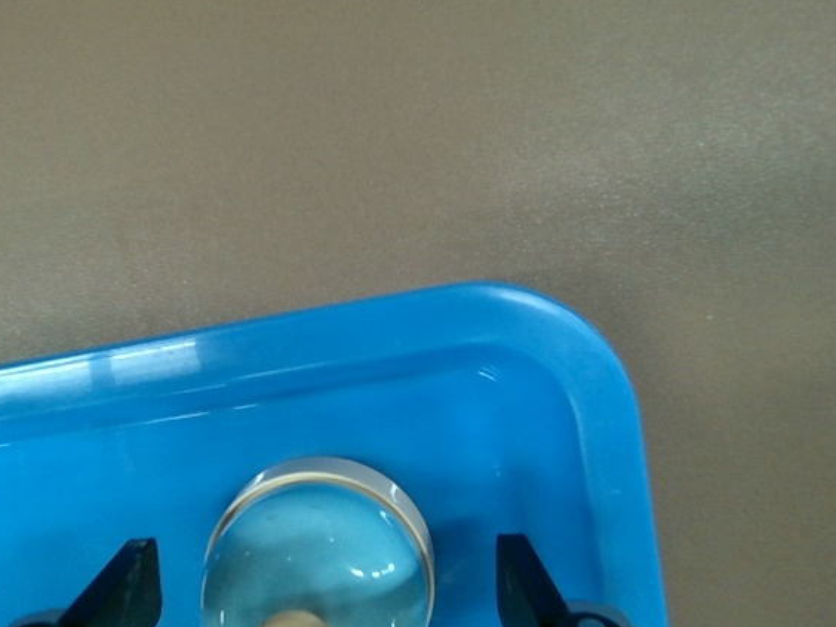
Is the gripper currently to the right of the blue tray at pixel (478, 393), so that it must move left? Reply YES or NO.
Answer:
NO
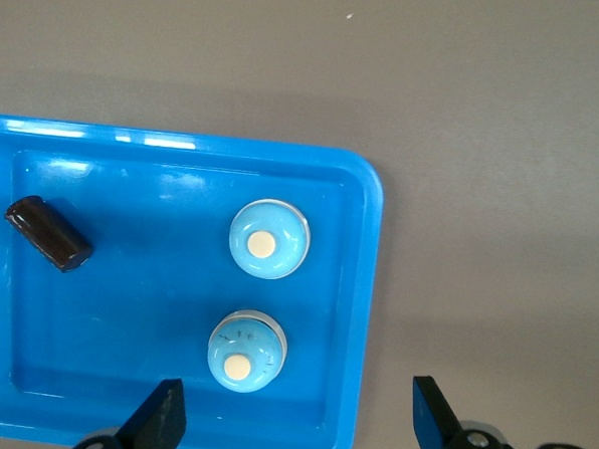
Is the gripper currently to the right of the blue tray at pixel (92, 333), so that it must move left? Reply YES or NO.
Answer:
YES
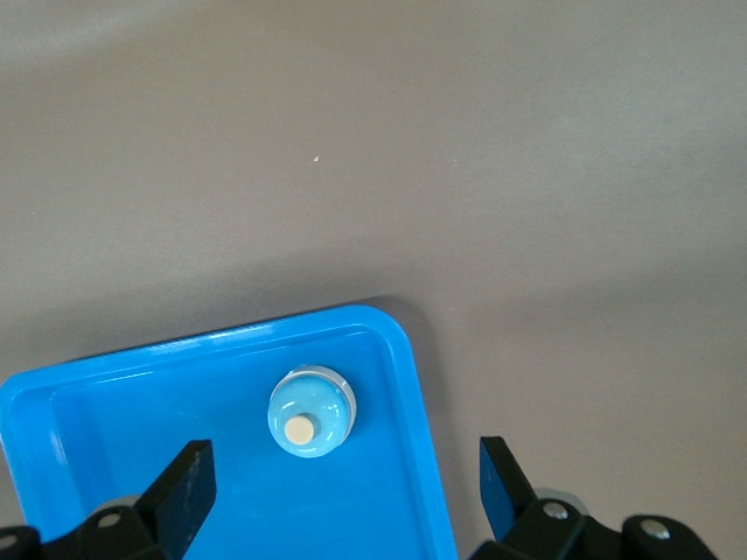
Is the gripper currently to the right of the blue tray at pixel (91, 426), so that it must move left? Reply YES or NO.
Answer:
YES
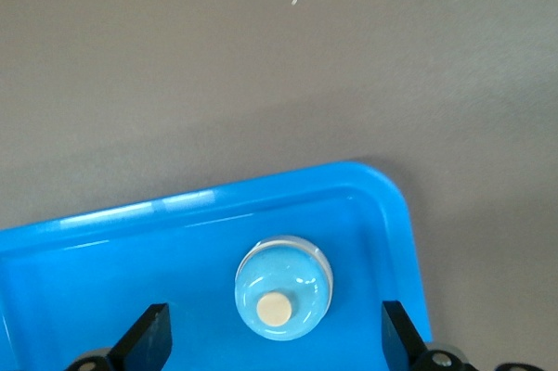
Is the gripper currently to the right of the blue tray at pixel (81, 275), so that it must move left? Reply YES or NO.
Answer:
YES
